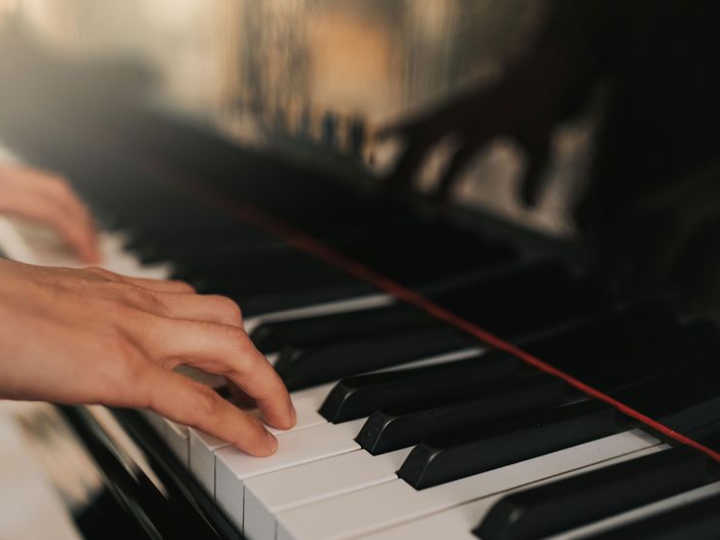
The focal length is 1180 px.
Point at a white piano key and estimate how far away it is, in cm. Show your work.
Position in the image: (445, 495)
Edges: (279, 533), (654, 439)
Span in pixels = sqrt((654 - 279)^2 + (533 - 439)^2) = 387 px
Actual span ≈ 11.8 cm
Depth = focal length * actual span / span in pixels = 1180 * 11.8 / 387 = 36.0 cm
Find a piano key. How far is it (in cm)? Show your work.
Position in the image: (508, 442)
Edges: (397, 471), (618, 414)
Span in pixels = sqrt((618 - 397)^2 + (471 - 414)^2) = 228 px
Actual span ≈ 7.4 cm
Depth = focal length * actual span / span in pixels = 1180 * 7.4 / 228 = 38.3 cm
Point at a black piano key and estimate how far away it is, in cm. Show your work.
Position in the image: (416, 316)
Edges: (254, 339), (570, 286)
Span in pixels = sqrt((570 - 254)^2 + (339 - 286)^2) = 320 px
Actual span ≈ 12.9 cm
Depth = focal length * actual span / span in pixels = 1180 * 12.9 / 320 = 47.6 cm
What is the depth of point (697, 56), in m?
0.399
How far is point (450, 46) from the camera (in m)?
0.494
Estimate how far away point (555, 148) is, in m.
0.461
